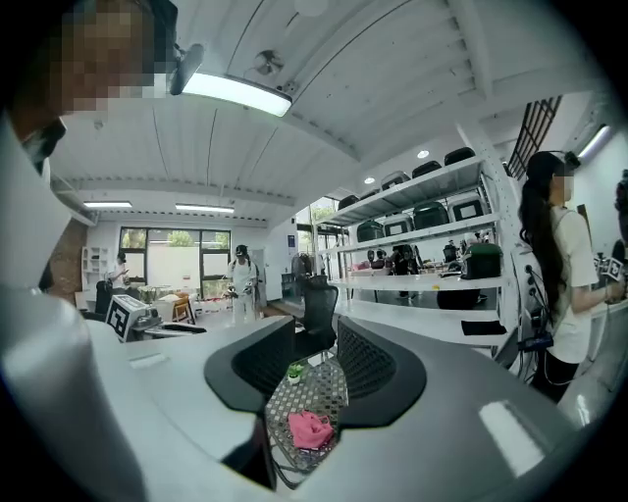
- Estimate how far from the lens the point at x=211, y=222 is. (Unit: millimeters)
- About 3888 mm
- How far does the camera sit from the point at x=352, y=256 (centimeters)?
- About 751.6 cm
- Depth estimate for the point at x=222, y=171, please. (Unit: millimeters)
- About 2071 mm
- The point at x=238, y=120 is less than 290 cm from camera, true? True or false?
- True
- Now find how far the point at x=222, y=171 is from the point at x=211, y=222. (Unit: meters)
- About 2.465 m
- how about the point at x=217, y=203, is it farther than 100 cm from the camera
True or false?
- True
